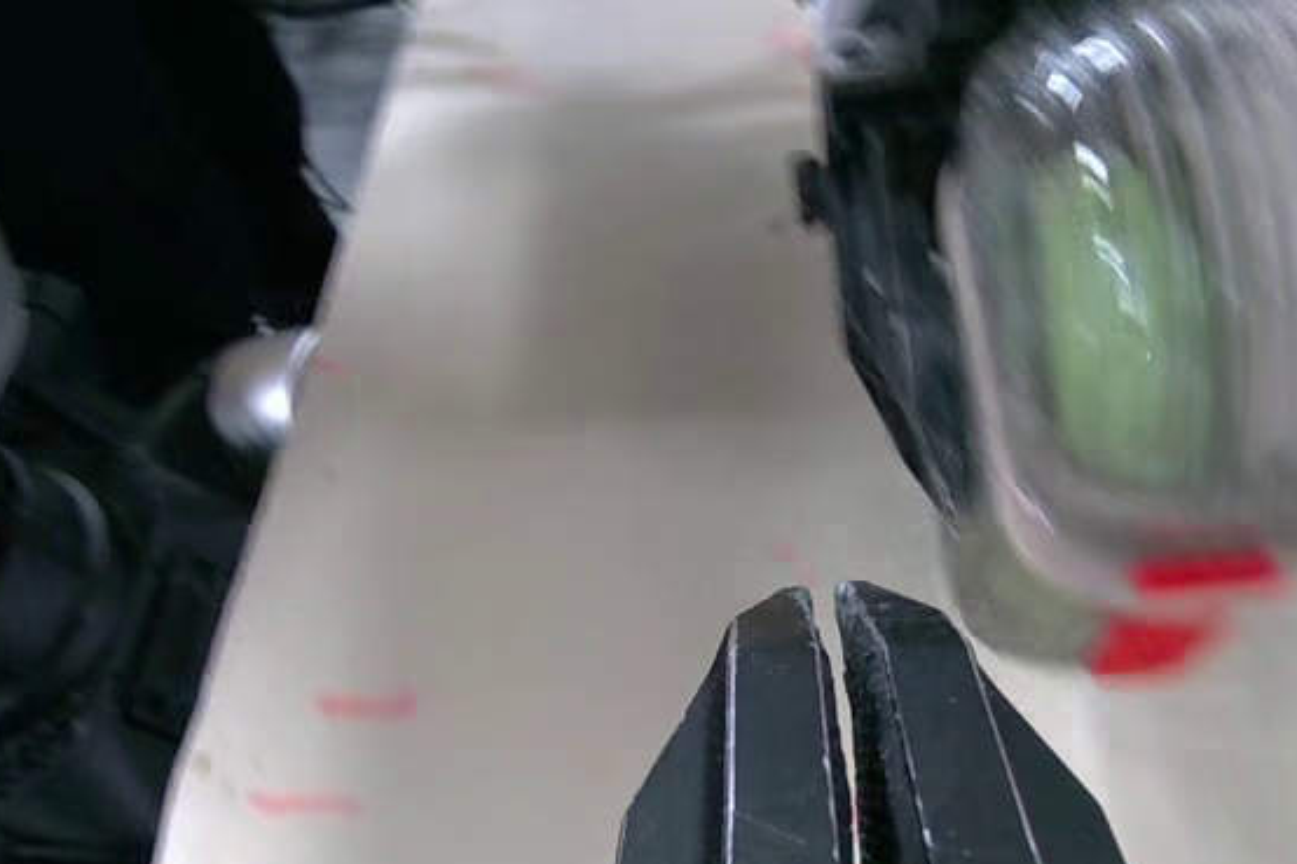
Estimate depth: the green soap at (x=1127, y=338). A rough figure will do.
Looks like 0.09 m.
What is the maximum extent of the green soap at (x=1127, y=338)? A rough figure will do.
Roughly 0.03 m at its longest.
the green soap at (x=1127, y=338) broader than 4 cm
Nope.
